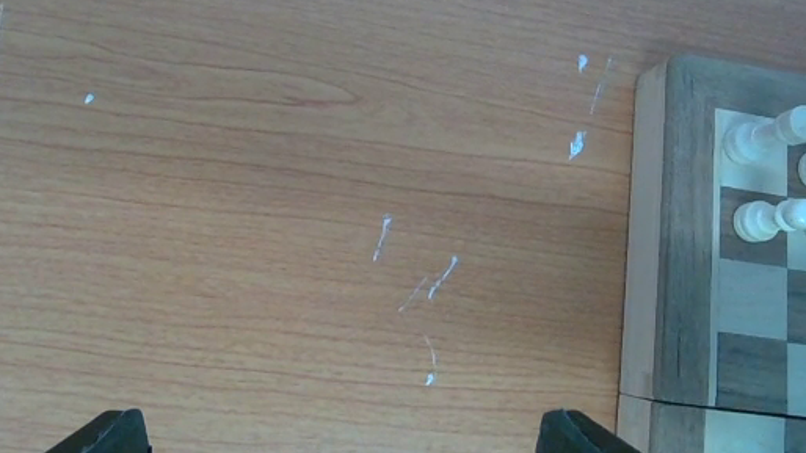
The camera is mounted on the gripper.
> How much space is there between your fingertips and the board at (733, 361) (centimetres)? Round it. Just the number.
21
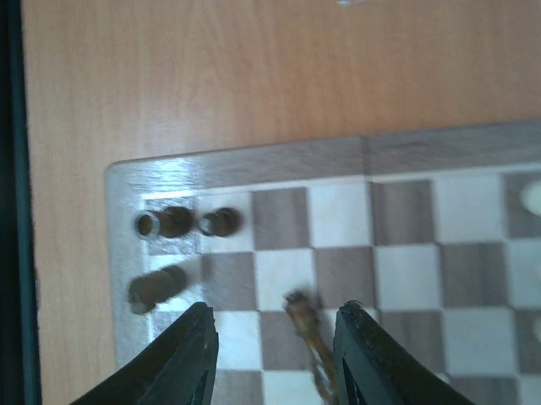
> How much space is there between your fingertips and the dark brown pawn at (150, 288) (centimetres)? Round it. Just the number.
7
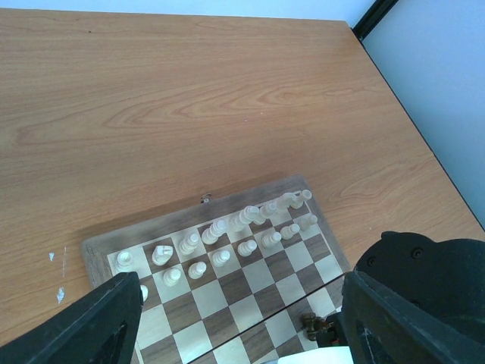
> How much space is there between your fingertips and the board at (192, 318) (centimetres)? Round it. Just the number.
22
